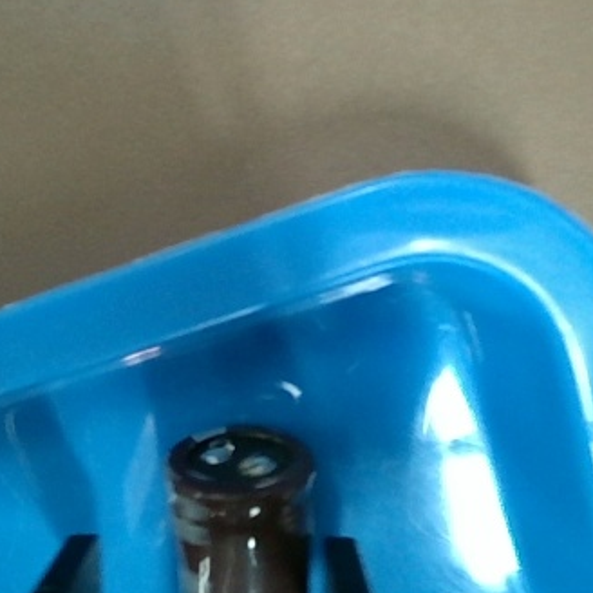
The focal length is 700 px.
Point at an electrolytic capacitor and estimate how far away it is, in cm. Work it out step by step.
Pixel: (239, 590)
Opposite edges: (183, 587), (308, 587)
Size in pixels = 308 − 183 = 125 px
True size ≈ 2.5 cm
Distance = focal length × true size ÷ size in pixels = 700 × 2.5 ÷ 125 = 14.0 cm
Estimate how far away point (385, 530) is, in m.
0.16
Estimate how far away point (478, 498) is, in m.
0.16
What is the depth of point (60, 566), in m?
0.14
